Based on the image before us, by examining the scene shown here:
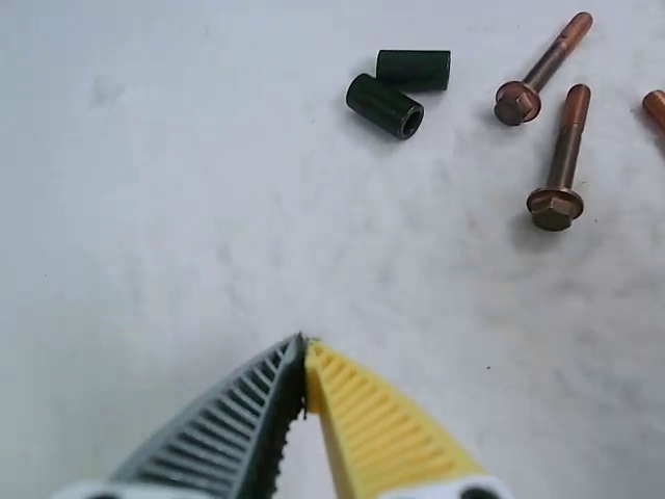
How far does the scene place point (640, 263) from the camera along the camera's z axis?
0.171 metres

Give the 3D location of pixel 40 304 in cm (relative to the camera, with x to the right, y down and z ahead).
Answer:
(-13.3, 2.4, 21.3)

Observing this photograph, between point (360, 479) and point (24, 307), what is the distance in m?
0.198

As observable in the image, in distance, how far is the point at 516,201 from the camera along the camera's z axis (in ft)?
0.626

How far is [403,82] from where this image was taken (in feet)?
0.727

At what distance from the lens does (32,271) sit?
22.1 cm

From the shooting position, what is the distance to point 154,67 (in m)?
0.261

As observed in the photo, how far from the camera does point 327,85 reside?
0.233m

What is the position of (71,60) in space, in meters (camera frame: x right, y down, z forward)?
(-0.154, -0.112, 0.276)

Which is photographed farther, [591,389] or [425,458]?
[591,389]

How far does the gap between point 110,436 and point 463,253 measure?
15.6 centimetres

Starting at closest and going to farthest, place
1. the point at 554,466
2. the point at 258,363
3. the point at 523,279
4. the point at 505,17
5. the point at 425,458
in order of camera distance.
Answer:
the point at 425,458 < the point at 258,363 < the point at 554,466 < the point at 523,279 < the point at 505,17

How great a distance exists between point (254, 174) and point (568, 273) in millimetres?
140

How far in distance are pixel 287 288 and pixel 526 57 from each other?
0.152 m

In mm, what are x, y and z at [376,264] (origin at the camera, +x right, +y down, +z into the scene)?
(18, 5, 192)

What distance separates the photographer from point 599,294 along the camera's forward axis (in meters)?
0.170

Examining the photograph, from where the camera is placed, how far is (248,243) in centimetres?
20.7

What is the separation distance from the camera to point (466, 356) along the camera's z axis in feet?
0.561

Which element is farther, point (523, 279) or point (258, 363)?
point (523, 279)

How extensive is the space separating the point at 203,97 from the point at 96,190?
72mm

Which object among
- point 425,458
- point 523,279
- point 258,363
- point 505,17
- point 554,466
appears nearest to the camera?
point 425,458
